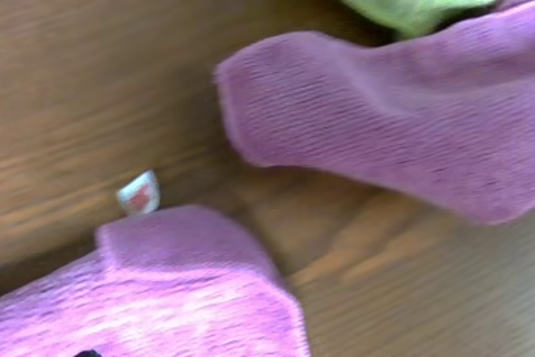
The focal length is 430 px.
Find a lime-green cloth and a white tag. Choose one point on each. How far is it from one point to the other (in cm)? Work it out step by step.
Lime-green cloth: at (411, 18), depth ≈ 21.1 cm
White tag: at (138, 196), depth ≈ 20.4 cm
Difference in the image plane ≈ 16.2 cm
Depth difference = 21.1 − 20.4 = 0.7 cm
Distance = √(difference in the image plane² + depth difference²) = √(16.2² + 0.7²) = 16.2 cm
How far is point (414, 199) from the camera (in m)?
0.221
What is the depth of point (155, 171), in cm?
20.6
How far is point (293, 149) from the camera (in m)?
0.166
